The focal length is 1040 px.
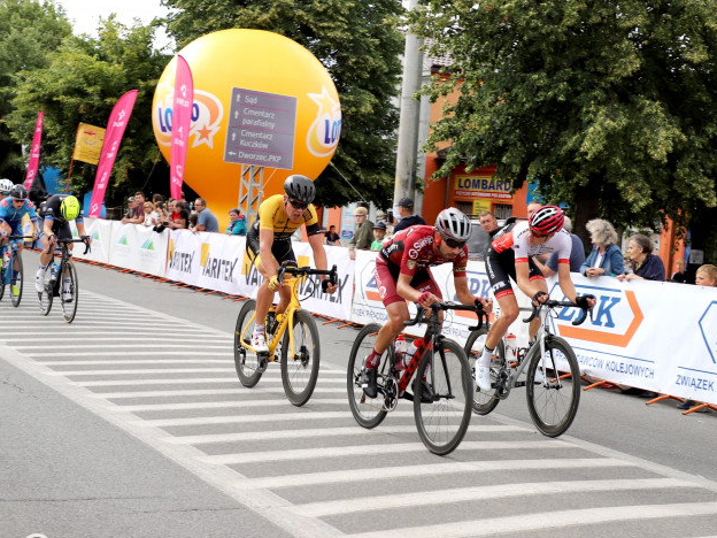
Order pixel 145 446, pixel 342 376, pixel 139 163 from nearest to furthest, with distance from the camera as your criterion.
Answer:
pixel 145 446
pixel 342 376
pixel 139 163

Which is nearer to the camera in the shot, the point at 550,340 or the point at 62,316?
the point at 550,340

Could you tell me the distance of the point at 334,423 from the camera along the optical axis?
27.6 ft

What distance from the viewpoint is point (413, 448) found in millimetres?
7627

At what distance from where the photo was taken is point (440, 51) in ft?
69.0

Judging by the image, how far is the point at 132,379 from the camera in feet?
32.9

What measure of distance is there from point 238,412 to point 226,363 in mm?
2958

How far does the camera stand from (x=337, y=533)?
5.37 metres

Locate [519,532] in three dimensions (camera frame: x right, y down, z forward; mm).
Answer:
(853, 1392, 5521)

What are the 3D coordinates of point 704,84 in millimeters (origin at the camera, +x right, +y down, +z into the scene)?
(6445, -3431, 18882)

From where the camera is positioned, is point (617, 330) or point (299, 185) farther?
point (617, 330)

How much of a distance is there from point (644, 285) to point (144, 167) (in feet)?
95.6

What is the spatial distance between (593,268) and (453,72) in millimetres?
10857

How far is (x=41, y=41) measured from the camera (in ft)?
194

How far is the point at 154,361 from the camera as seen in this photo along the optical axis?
1131 centimetres

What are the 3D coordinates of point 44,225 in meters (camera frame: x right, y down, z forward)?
(-4.35, -0.61, 14.89)

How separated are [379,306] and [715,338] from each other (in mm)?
6402

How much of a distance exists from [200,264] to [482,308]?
15152 mm

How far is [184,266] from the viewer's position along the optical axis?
75.3 ft

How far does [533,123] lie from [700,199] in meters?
3.49

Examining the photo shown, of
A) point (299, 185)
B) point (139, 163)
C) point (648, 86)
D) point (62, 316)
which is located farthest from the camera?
point (139, 163)

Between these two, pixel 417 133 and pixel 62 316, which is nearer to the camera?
pixel 62 316

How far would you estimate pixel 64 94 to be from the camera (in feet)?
129
